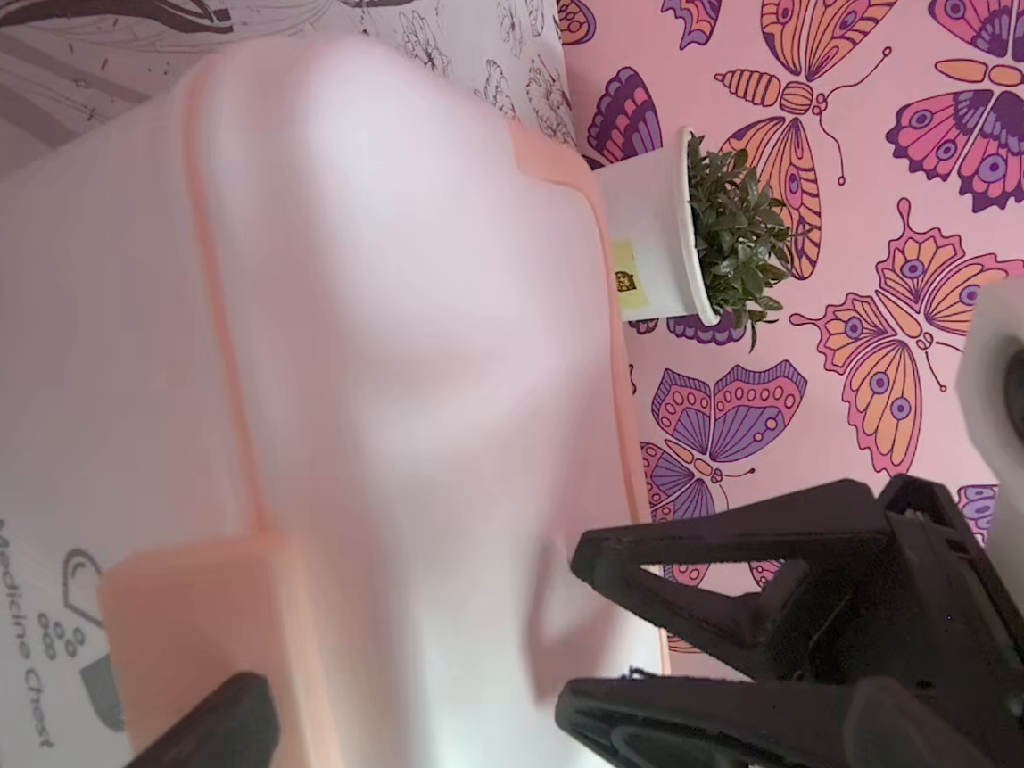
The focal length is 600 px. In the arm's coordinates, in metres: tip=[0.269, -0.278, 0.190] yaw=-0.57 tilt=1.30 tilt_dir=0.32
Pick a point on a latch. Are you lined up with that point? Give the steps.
Latch: pixel (202, 662)
Going straight down, the gripper lands at: (412, 702)
Gap right in the image ≈ -0.025 m
Gap up in the image ≈ 0.006 m
Image right, in the arm's axes = (cos(yaw), sin(yaw)) = (cos(-0.57), sin(-0.57)) = (0.842, -0.540)
Image up, in the arm's axes = (-sin(yaw), cos(yaw)) = (0.540, 0.842)
Move = gap right × image right + gap up × image up = -0.025 × (0.842, -0.540) + 0.006 × (0.540, 0.842) = (-0.018, 0.019) m
Goal = tip + move = (0.269, -0.278) + (-0.018, 0.019) = (0.251, -0.259) m
Distance to move = √((-0.018)² + 0.019²) = 0.026 m
Lined up (within 0.02 m)? 0.026 ≥ 0.02, so no
